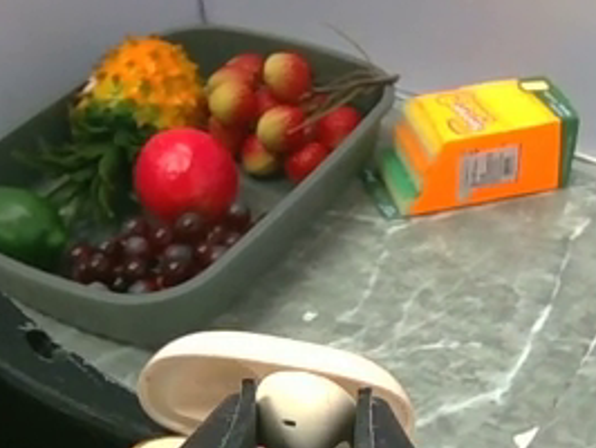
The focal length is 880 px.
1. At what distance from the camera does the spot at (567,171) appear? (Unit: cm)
The spot at (567,171) lies at roughly 72.2 centimetres from the camera.
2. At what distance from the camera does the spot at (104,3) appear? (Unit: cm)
The spot at (104,3) lies at roughly 86.8 centimetres from the camera.
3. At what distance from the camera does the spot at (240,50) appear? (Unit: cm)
The spot at (240,50) lies at roughly 84.0 centimetres from the camera.
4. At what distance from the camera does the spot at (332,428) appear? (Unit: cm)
The spot at (332,428) lies at roughly 12.2 centimetres from the camera.
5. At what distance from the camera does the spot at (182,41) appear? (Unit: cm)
The spot at (182,41) lies at roughly 85.1 centimetres from the camera.
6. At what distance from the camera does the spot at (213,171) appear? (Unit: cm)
The spot at (213,171) lies at roughly 66.9 centimetres from the camera.
